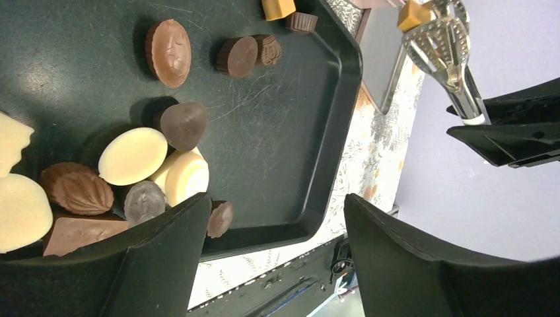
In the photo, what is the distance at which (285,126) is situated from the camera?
0.969 feet

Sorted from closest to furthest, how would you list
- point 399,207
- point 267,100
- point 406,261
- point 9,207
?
point 406,261
point 9,207
point 267,100
point 399,207

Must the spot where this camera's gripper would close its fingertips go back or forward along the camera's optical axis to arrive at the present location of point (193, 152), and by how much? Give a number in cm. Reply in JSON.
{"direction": "forward", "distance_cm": 4.1}

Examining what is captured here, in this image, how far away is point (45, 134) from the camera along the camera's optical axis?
0.139 meters

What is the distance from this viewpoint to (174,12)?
175mm

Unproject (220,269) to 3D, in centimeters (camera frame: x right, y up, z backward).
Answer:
(-5.7, -10.2, -26.8)

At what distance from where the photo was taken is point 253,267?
0.309 meters

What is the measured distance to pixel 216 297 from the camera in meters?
0.271

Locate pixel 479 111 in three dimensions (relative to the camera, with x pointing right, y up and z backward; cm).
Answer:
(20.9, 5.3, -29.7)

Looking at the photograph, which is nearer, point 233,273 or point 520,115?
point 233,273

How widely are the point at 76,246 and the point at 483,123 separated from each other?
38.3 centimetres

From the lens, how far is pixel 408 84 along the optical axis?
0.612 m

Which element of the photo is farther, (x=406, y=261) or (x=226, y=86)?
(x=226, y=86)

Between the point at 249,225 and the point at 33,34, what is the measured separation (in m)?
0.214

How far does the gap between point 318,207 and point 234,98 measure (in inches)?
7.56

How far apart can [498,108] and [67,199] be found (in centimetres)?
40.7

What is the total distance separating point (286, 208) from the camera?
33.3 centimetres

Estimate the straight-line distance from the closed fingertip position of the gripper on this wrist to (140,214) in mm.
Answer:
87

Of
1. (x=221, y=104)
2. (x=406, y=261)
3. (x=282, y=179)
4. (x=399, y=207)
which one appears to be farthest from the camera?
(x=399, y=207)

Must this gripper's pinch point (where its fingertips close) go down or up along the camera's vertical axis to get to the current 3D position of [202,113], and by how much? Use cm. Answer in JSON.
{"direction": "up", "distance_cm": 5.0}

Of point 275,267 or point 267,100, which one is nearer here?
point 267,100

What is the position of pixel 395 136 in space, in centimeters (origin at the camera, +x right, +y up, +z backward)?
(25.5, 5.7, -62.9)

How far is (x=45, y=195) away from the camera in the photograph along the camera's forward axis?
0.432ft

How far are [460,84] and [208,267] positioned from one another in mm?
284

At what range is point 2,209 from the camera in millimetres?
120

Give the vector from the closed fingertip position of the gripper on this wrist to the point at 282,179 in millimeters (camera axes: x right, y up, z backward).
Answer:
(3, -1, -163)

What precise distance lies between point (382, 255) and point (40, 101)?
0.166 metres
